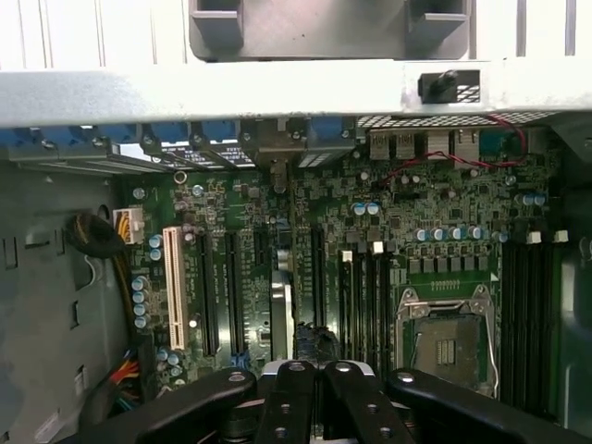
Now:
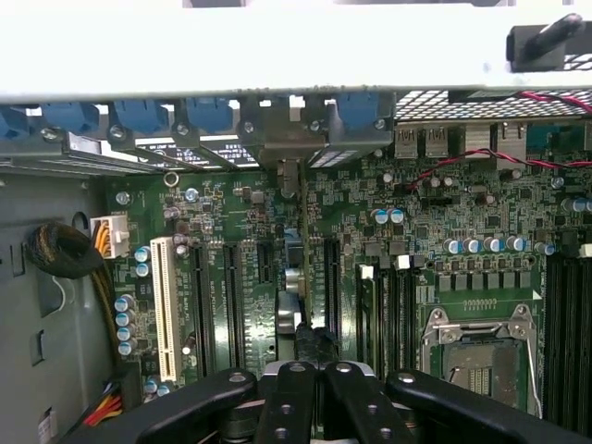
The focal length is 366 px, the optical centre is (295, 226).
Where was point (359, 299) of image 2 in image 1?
[341, 280]
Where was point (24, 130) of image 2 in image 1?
[81, 140]
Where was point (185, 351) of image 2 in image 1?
[192, 324]
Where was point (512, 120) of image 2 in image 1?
[467, 128]
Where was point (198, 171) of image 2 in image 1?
[203, 170]
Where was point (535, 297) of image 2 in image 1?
[492, 279]
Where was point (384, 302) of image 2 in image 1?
[363, 283]
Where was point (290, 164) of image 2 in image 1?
[280, 163]
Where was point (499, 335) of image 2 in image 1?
[462, 311]
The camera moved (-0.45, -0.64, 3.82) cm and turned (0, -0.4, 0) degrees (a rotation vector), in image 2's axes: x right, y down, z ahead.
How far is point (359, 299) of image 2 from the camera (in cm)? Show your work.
Match in image 1: (341, 280)
Lens distortion: small
Corrected for the turn = (341, 280) rotated by (0, 0.4, 0) degrees = (344, 280)
Parallax in y = 280 − 299 = -19 px
Pixels from centre = 280 − 226 = 54 px
Depth = (focal length × move down − pixels from centre × move ahead) ÷ parallax = (366 × (-0.64) − 54 × 3.82) ÷ (-19) = (-234.24 − 206.28) ÷ (-19) = -440.52 ÷ (-19) = 23.2 cm
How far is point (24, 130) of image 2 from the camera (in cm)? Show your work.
Match in image 1: (81, 140)
Lens distortion: small
Corrected for the turn = (81, 140) rotated by (0, 0.4, 0) degrees = (84, 140)
Parallax in x = 84 − 24 = 60 px
Pixels from centre = 84 − 295 = -211 px
Depth = (focal length × move right − pixels from centre × move ahead) ÷ parallax = (366 × (-0.45) − (-211) × 3.82) ÷ 60 = (-164.7 − (-806.02)) ÷ 60 = 641.32 ÷ 60 = 10.7 cm
